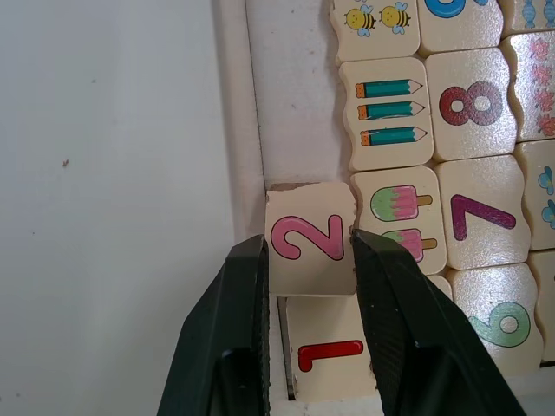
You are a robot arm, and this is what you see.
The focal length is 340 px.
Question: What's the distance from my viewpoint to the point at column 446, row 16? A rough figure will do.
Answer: Looks like 11 centimetres.

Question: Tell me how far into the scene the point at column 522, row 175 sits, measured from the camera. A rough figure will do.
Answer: Depth: 11 centimetres.

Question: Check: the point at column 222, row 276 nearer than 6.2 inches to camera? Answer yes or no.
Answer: yes

